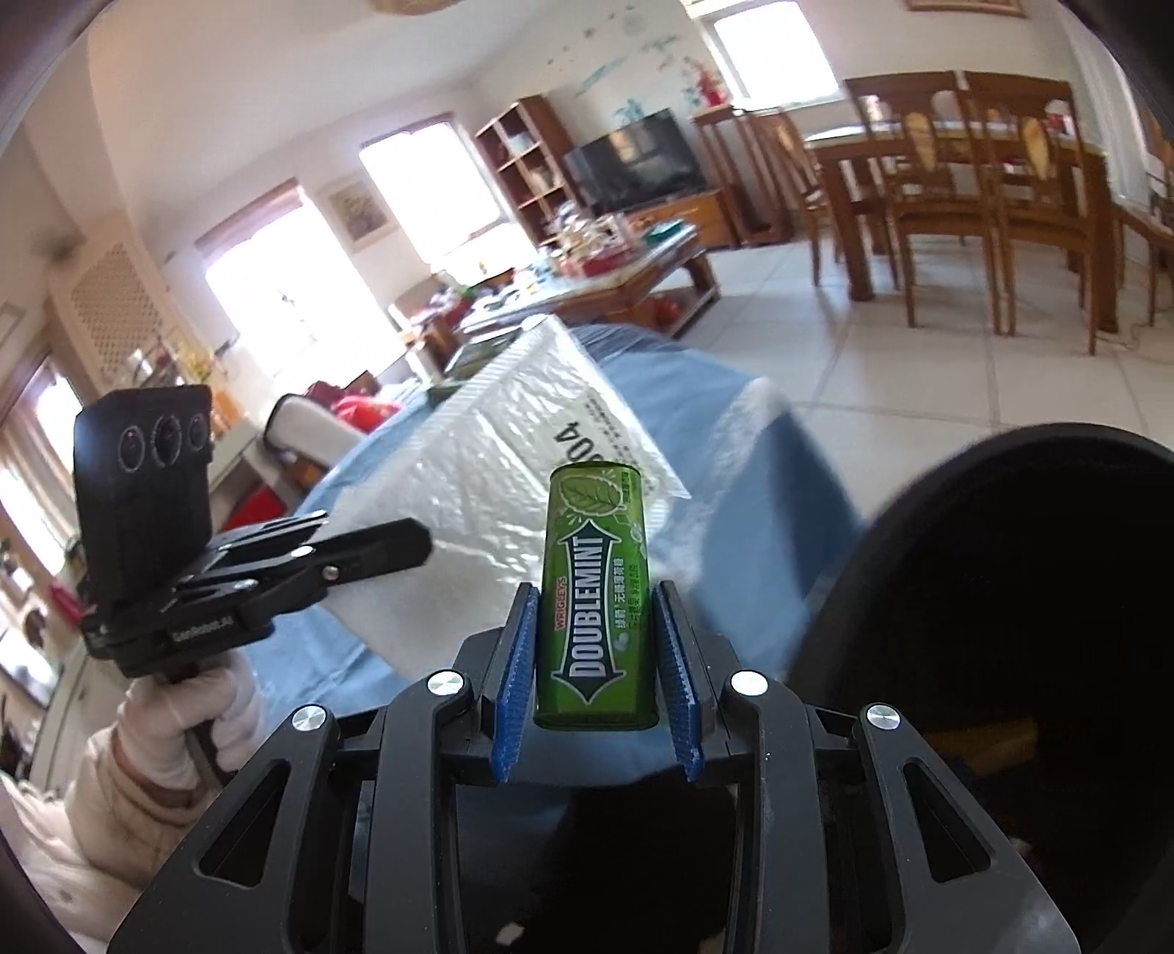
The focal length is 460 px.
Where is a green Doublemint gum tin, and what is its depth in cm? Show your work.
Position in the image: (595, 588)
Edges: (541, 596), (650, 596)
Size in pixels = 650 − 541 = 109 px
Actual size ≈ 2.8 cm
Depth = focal length × actual size / size in pixels = 460 × 2.8 / 109 = 11.8 cm
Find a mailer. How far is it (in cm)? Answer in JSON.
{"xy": [507, 470], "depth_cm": 16.1}
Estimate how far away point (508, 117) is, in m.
3.258
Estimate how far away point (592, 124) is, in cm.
318.7
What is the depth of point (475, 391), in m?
0.174
